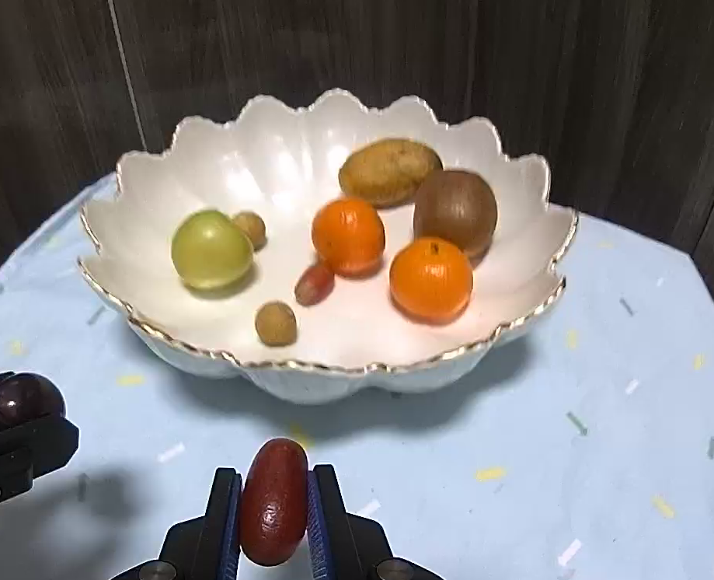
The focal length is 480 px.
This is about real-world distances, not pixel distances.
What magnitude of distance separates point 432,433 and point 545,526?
0.072m

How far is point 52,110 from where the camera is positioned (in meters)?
0.424

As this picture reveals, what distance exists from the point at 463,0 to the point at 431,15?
56 mm

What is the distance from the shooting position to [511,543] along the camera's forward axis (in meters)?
0.179

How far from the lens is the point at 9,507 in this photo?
17.1cm

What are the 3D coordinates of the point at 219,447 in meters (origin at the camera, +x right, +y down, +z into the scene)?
(-0.065, 0.075, 0.212)

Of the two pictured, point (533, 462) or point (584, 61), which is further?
point (584, 61)

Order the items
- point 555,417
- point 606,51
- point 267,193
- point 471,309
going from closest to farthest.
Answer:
point 555,417
point 471,309
point 267,193
point 606,51

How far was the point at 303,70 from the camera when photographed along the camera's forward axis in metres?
0.529

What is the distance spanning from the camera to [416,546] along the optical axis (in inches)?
7.07

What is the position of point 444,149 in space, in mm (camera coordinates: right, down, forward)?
(68, -106, 348)

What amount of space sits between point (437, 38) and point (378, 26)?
0.287 feet

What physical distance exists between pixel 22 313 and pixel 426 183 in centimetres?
28.4

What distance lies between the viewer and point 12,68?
1.217 ft

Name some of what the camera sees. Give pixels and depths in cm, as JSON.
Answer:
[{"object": "red oblong fruit", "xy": [275, 504], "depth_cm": 10.1}]

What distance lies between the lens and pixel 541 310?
19.7 centimetres

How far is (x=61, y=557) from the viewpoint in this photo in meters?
0.158

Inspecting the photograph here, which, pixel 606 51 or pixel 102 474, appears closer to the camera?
pixel 102 474
